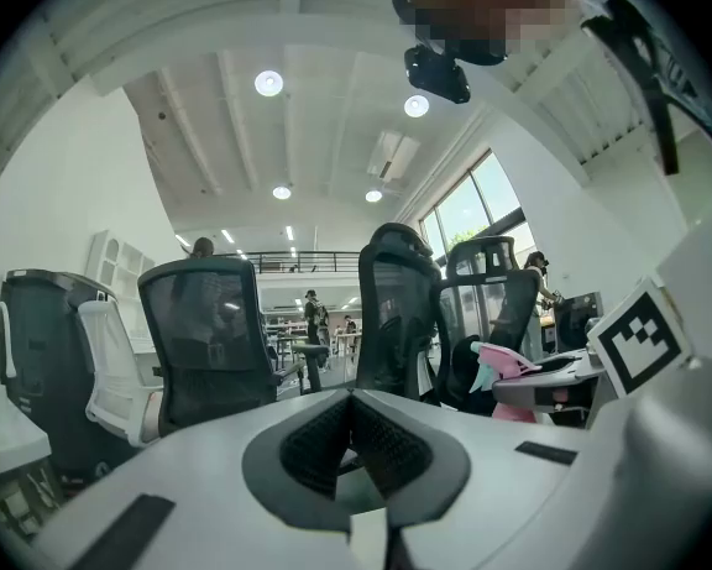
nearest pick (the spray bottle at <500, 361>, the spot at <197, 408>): spray bottle at <500, 361>
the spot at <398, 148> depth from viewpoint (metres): 3.81
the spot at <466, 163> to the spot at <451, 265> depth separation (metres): 2.70
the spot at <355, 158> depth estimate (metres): 4.49
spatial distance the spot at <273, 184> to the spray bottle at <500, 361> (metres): 6.37
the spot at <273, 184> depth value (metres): 5.04
